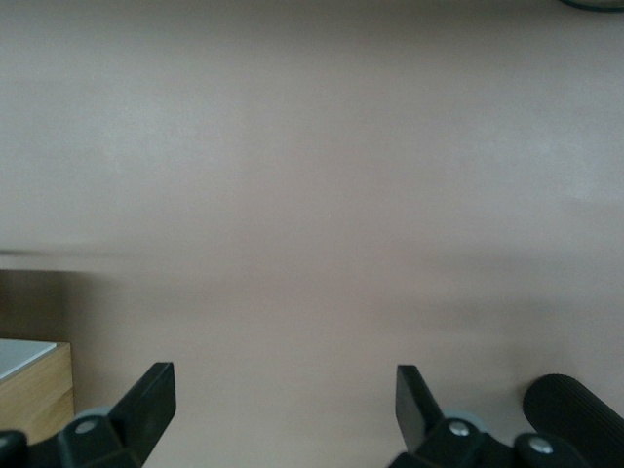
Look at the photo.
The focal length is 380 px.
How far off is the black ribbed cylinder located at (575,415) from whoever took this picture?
The z-distance from the camera to the black ribbed cylinder located at (575,415) is 18.6 in.
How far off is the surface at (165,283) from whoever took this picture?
The z-distance from the camera to the surface at (165,283) is 22.5 in.
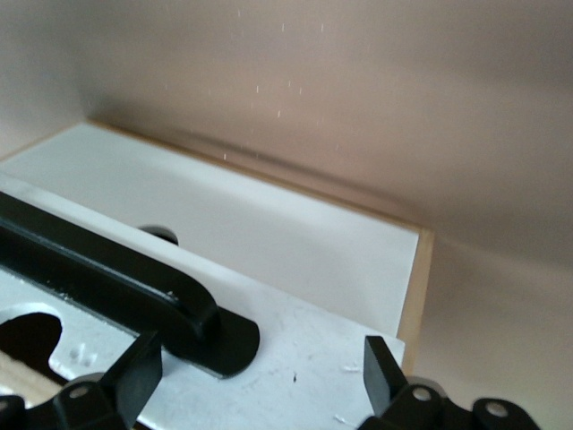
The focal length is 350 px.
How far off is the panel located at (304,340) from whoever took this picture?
The z-distance from the camera to the panel located at (304,340) is 6.5 in.
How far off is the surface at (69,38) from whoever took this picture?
The z-distance from the camera to the surface at (69,38) is 11.1 in.
